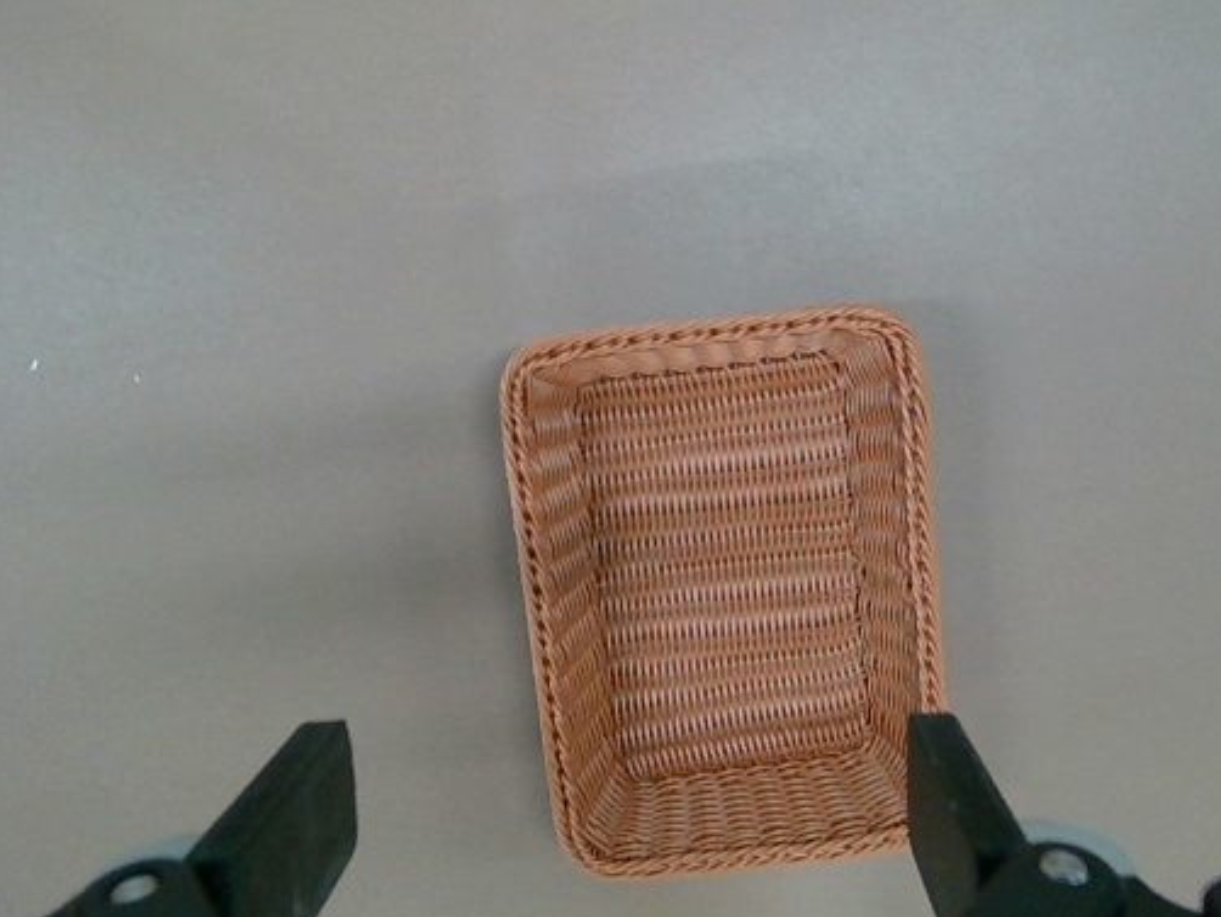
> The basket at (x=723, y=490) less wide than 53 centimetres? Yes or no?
yes
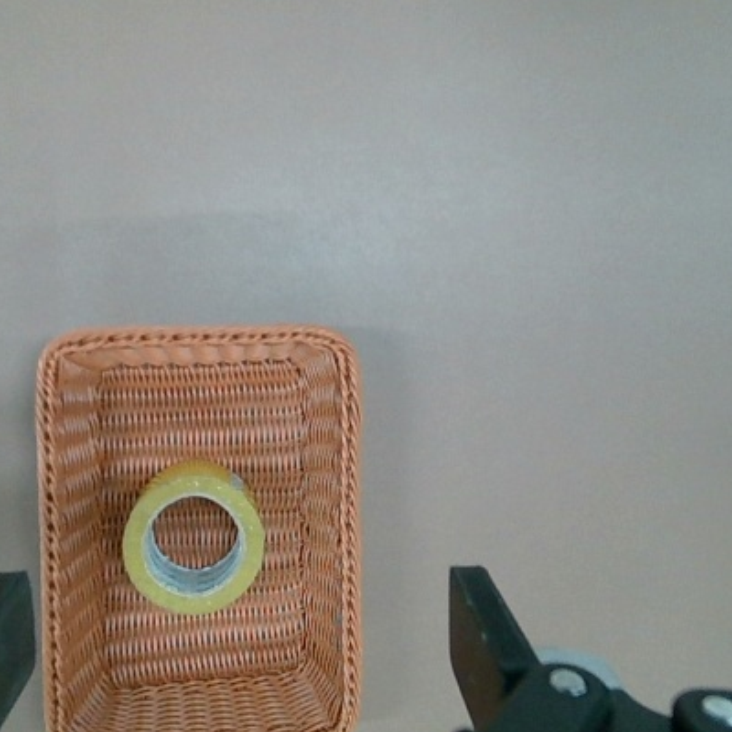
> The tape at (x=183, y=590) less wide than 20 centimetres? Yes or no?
yes
